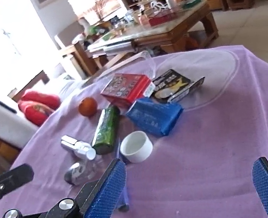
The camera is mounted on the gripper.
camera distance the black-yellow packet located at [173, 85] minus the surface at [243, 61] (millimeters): 55
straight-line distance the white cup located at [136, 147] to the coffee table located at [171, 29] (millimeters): 1591
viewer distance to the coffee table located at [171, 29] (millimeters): 1647
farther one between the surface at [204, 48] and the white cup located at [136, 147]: surface at [204, 48]
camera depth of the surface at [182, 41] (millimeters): 1776
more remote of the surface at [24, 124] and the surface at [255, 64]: surface at [24, 124]
